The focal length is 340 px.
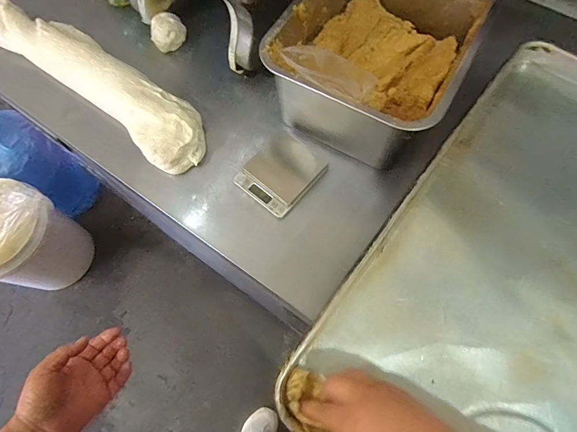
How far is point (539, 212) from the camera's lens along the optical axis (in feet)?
1.407

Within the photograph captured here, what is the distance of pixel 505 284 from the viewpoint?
1.295 feet

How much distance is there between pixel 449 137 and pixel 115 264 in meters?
1.323

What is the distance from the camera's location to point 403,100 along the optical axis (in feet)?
1.853

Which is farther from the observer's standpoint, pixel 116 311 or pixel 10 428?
pixel 116 311

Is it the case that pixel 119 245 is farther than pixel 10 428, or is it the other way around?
pixel 119 245

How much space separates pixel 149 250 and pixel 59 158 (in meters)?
0.466

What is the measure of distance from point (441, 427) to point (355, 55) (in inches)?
22.14

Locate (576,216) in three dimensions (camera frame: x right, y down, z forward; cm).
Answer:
(35.6, 0.0, 42.4)

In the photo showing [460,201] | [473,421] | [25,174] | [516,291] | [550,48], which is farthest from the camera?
[25,174]

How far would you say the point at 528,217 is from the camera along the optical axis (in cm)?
42.7

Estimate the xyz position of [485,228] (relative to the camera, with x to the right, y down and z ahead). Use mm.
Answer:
(242, 15, 422)

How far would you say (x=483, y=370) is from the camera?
361 millimetres

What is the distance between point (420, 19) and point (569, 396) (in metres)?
0.626

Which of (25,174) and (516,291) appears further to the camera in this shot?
(25,174)

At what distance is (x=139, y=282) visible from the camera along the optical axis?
1339mm

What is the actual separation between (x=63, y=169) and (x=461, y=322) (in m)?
1.394

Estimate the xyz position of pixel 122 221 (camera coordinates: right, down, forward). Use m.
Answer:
(-0.681, 0.022, 1.407)

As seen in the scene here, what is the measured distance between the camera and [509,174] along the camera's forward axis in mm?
449

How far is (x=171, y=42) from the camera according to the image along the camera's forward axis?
66.2cm

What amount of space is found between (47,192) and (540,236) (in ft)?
4.866

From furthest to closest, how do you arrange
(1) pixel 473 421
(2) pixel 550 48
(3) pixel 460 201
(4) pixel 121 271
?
1. (4) pixel 121 271
2. (2) pixel 550 48
3. (3) pixel 460 201
4. (1) pixel 473 421

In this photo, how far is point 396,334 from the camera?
14.64 inches
